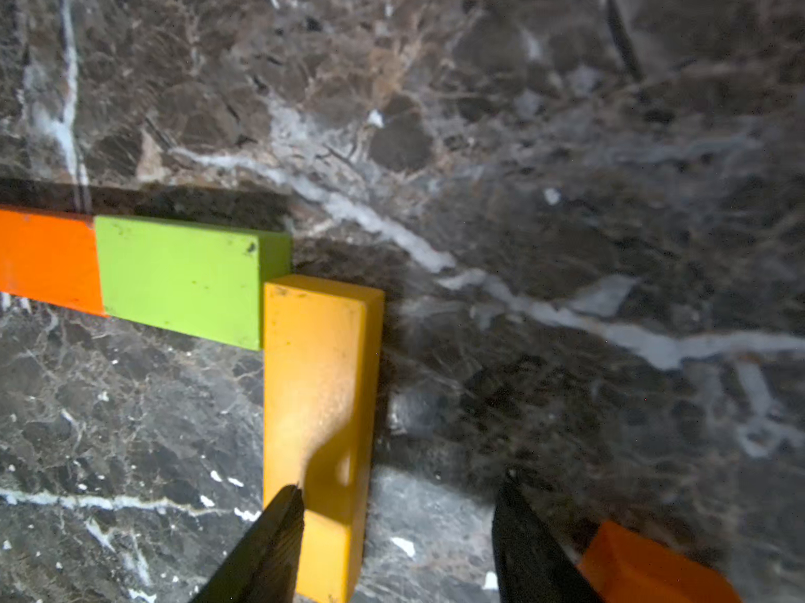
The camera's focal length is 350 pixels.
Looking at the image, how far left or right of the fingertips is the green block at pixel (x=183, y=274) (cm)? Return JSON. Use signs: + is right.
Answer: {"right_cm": -6}
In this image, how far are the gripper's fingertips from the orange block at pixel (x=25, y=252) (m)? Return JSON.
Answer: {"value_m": 0.15}
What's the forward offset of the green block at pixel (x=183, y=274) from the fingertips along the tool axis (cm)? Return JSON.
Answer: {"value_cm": 3}
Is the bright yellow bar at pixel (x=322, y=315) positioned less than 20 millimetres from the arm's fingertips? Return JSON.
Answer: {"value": false}
